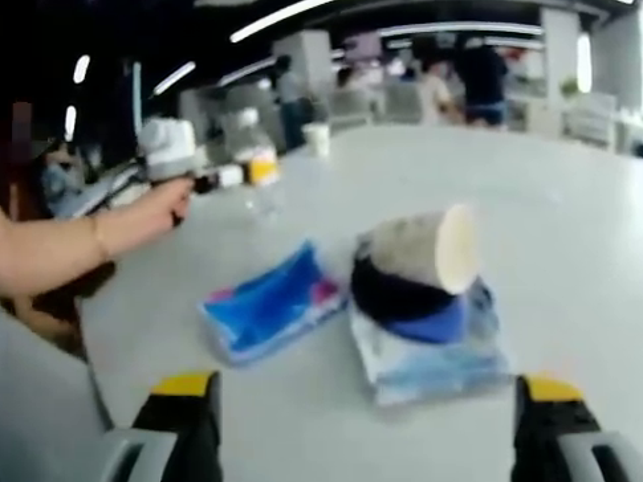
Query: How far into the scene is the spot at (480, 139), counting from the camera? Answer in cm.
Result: Approximately 69.1 cm.
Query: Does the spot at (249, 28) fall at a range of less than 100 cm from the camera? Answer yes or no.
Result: No.
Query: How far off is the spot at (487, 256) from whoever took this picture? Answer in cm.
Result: That's 27.5 cm.
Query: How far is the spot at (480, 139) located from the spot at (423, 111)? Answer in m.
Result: Roughly 1.833 m in a straight line.
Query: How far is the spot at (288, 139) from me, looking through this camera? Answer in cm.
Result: 346.3 cm or so.
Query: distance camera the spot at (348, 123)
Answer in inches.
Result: Estimated at 110.8 in.
